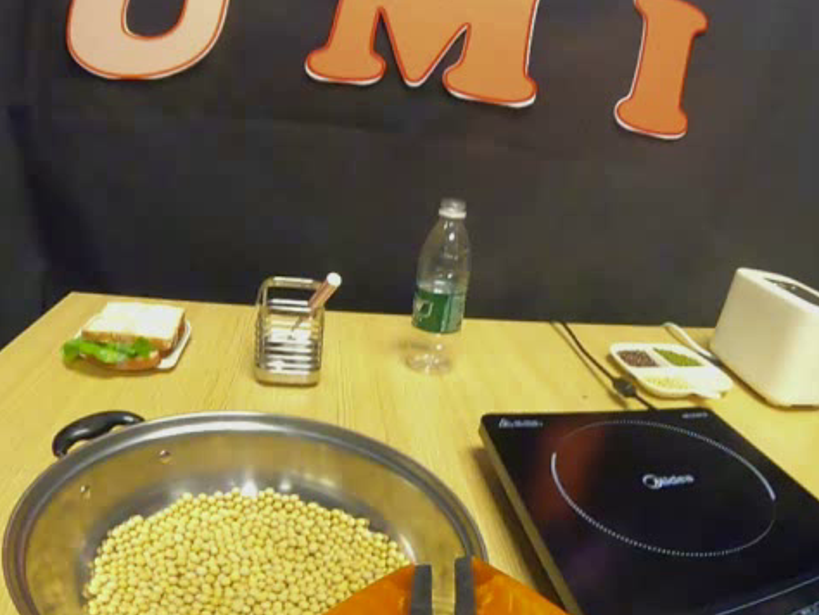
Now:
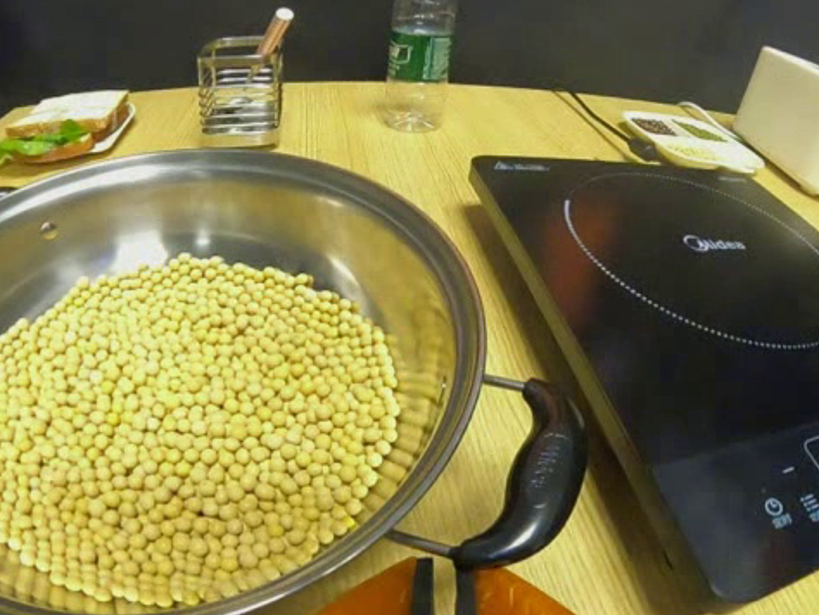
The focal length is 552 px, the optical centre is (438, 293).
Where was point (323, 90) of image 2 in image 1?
[355, 323]
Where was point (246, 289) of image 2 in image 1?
[316, 523]
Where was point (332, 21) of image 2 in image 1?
[358, 245]
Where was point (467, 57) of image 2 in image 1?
[478, 292]
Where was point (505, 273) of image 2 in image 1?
[503, 506]
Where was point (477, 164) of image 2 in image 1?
[485, 420]
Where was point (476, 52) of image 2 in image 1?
[485, 282]
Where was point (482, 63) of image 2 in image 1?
[490, 290]
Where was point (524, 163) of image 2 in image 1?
[522, 419]
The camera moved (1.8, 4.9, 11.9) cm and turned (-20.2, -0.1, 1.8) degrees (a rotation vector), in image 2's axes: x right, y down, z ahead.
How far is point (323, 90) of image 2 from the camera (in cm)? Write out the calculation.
Match in image 1: (355, 323)
Lens distortion: too large to triangulate
Depth ~ 62.6 cm
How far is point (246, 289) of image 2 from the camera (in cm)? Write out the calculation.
Match in image 1: (316, 523)
Lens distortion: too large to triangulate
Depth ~ 28.0 cm
